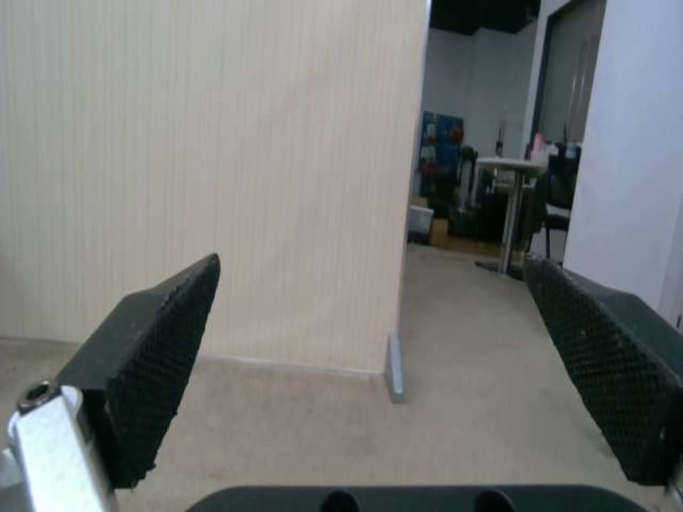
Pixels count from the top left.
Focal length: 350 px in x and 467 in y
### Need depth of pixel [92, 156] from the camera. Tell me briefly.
Approximately 95.0 cm.

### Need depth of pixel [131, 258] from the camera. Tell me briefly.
Approximately 101.1 cm.

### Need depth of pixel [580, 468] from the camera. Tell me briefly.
Approximately 81.1 cm.

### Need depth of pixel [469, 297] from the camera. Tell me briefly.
Approximately 215.4 cm.

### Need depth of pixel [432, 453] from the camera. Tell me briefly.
Approximately 80.3 cm.

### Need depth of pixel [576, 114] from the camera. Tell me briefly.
Approximately 388.6 cm.

